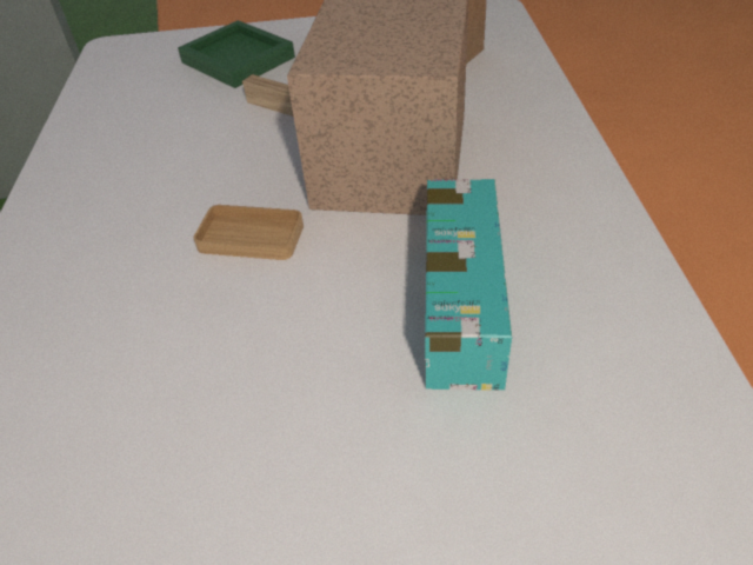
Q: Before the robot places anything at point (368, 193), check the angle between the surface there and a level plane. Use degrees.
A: 90
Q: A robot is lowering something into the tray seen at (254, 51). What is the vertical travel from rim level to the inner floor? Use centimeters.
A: 0.8
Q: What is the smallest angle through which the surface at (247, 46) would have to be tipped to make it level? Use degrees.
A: 0
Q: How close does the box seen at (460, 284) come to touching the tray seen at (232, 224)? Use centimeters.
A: 8.2
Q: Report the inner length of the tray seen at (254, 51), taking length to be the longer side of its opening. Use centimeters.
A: 6.6
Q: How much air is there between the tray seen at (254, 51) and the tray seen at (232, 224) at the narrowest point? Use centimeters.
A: 17.5
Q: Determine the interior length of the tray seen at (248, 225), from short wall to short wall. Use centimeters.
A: 6.1
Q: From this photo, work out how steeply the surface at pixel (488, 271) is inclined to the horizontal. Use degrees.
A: 0
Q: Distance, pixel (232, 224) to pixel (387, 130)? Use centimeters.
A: 12.4
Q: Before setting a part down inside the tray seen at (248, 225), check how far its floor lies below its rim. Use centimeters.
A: 0.8
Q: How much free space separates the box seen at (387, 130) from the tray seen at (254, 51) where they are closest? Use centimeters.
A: 10.5
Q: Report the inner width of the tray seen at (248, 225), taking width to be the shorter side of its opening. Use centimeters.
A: 3.5
